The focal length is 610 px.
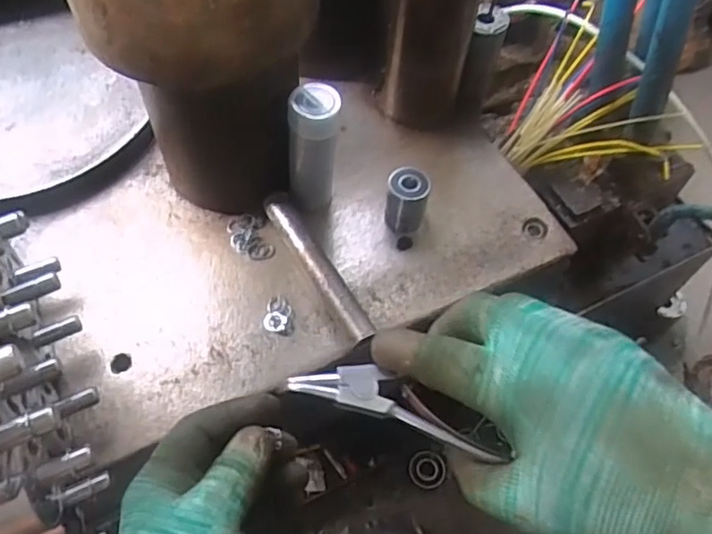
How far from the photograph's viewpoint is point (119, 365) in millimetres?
410

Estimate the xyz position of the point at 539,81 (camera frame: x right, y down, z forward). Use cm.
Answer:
(18.3, -18.5, 61.8)

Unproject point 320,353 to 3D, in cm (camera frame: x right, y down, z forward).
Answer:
(-2.5, 6.0, 42.0)

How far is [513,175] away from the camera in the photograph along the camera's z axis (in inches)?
20.28

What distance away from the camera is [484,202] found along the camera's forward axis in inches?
19.52

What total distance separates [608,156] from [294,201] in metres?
0.335

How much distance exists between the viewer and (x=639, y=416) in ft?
0.855

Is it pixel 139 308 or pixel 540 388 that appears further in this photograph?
pixel 139 308

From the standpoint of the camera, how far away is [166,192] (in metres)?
0.490

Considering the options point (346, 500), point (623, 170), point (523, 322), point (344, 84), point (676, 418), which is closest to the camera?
point (676, 418)

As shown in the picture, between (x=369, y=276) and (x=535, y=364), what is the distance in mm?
198

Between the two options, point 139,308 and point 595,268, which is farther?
point 595,268

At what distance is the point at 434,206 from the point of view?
49.2cm

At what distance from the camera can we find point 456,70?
19.99 inches

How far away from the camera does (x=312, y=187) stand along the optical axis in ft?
1.532

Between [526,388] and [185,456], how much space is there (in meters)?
0.182

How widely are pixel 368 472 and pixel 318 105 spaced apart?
54.3cm

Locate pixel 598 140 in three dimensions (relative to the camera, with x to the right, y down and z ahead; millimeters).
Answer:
(238, -124, 612)

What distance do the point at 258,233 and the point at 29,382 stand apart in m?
0.203

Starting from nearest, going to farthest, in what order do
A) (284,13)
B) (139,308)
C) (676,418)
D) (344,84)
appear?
(676,418), (284,13), (139,308), (344,84)

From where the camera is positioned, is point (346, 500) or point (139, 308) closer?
point (139, 308)

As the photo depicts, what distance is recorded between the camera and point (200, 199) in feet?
1.562

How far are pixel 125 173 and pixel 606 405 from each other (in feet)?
1.322
